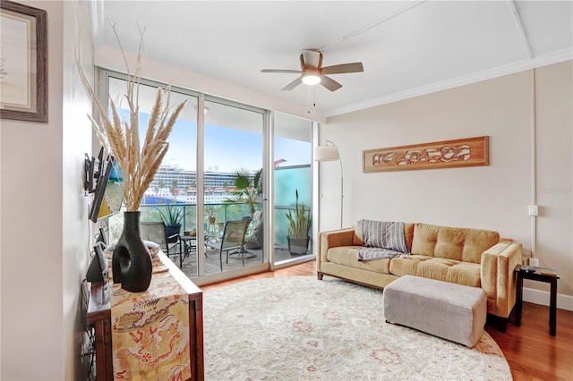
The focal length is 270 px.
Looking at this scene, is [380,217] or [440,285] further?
[380,217]

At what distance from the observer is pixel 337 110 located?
4.94 metres

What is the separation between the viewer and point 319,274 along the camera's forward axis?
383 cm

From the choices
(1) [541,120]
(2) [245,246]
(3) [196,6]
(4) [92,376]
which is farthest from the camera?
(2) [245,246]

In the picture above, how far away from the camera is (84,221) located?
1.75 m

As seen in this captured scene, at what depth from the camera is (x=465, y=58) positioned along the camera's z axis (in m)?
3.05

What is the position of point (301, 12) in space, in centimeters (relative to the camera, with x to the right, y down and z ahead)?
(12, -147, 226)

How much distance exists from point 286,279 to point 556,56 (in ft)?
13.2

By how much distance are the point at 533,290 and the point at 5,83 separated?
14.7 feet

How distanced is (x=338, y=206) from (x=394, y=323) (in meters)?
2.60

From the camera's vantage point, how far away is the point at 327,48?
2834mm

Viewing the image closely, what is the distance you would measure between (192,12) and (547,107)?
3747mm

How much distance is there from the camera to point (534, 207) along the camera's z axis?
3025 mm

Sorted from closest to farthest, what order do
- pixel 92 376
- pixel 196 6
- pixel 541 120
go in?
pixel 92 376
pixel 196 6
pixel 541 120

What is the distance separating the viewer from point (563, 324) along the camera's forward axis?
2562 millimetres

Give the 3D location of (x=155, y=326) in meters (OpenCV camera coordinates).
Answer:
(-0.54, 0.56, 1.13)

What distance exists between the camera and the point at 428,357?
2.00m

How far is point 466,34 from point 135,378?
139 inches

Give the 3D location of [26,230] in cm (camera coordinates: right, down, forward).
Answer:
(-75, 11, 79)

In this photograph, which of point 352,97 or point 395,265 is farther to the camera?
point 352,97

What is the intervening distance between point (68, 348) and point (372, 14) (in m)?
2.83

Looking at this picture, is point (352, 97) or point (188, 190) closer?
point (188, 190)

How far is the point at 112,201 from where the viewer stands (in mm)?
1758
